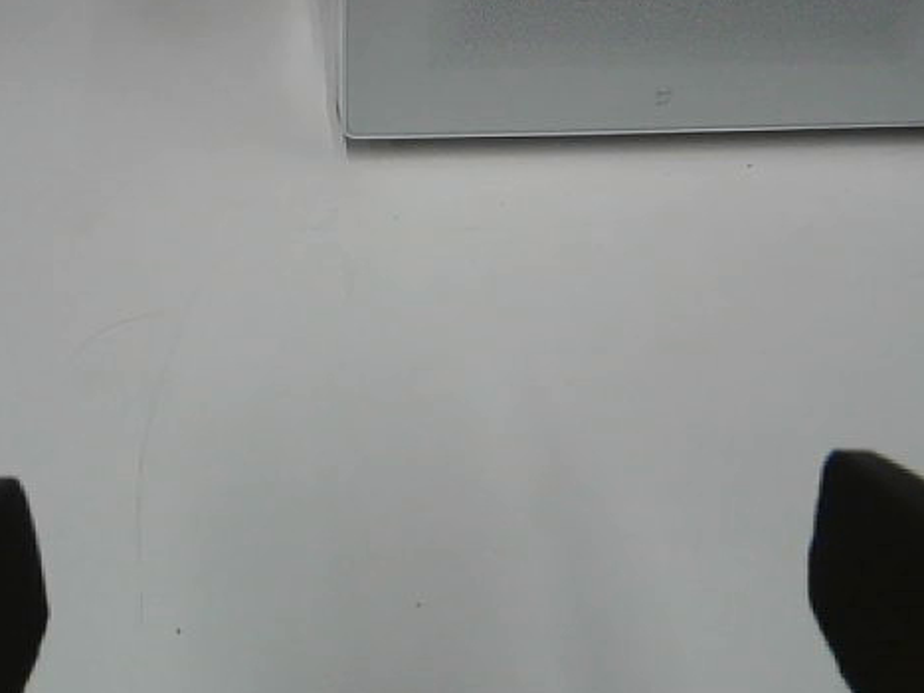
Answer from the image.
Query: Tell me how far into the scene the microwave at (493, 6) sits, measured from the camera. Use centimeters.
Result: 47.0 cm.
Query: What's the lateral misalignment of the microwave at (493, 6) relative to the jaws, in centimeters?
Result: Right 3.6 cm.
